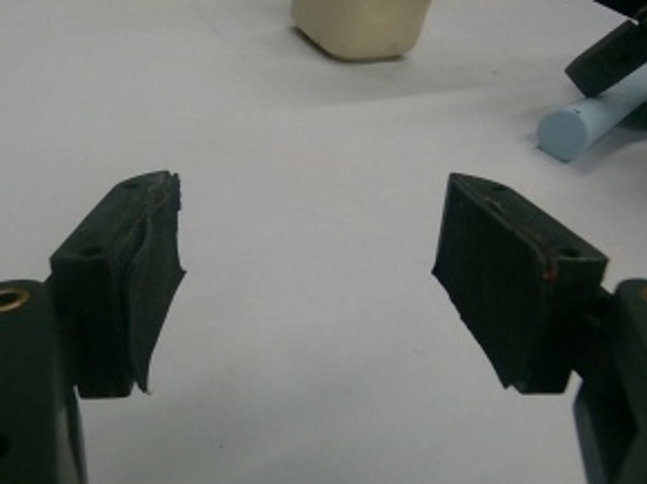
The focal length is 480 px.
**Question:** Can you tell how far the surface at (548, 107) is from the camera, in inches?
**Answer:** approx. 14.4 inches

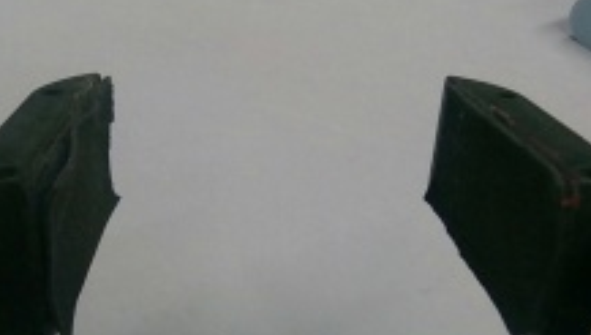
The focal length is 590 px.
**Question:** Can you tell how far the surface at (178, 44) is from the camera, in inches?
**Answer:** approx. 9.3 inches

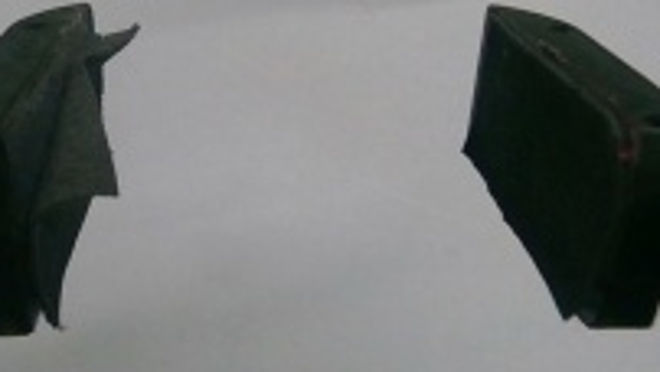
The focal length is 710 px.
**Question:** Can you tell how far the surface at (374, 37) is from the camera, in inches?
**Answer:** approx. 11.2 inches

